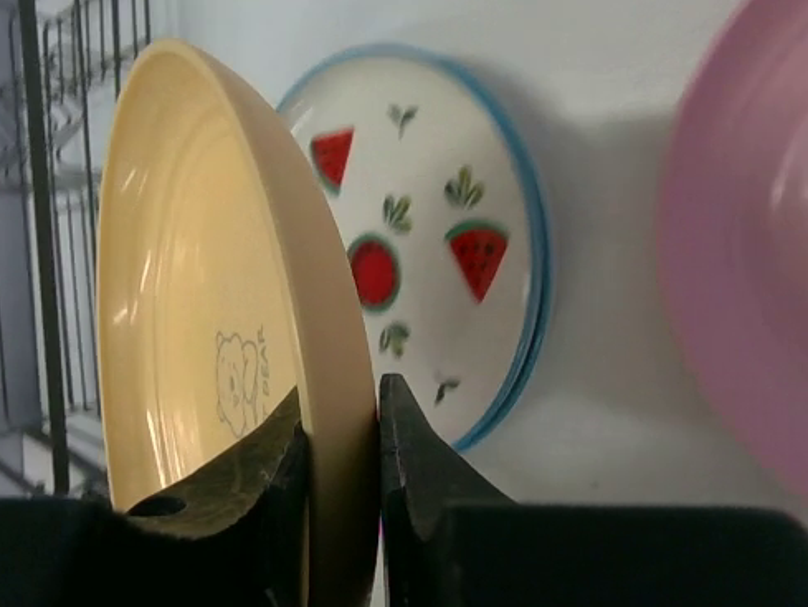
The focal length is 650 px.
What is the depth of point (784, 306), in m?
0.213
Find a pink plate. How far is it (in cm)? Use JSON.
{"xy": [779, 184], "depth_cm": 21.2}
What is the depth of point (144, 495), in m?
0.260
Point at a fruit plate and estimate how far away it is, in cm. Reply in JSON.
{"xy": [422, 161], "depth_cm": 31.2}
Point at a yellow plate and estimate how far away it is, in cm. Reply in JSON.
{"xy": [227, 300], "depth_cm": 20.8}
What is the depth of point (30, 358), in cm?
80.0
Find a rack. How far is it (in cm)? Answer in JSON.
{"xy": [58, 15], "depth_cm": 64.1}
